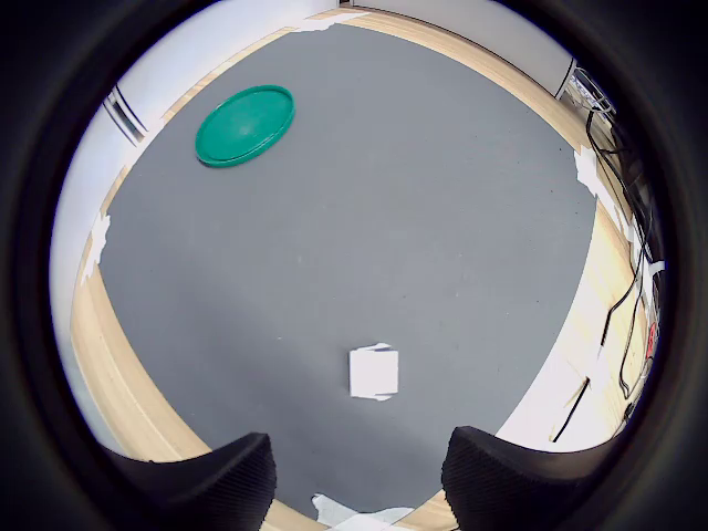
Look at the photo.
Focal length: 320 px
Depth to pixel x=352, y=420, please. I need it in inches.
6.2 inches.
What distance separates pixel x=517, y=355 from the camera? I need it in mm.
I'd say 160 millimetres.
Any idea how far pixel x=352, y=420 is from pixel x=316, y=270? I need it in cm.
My estimate is 8.8 centimetres.
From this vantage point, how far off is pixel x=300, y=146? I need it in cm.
It's about 19.3 centimetres away.
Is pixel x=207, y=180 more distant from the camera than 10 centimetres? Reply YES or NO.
YES.
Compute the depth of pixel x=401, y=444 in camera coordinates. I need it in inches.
Somewhere near 6.0 inches.
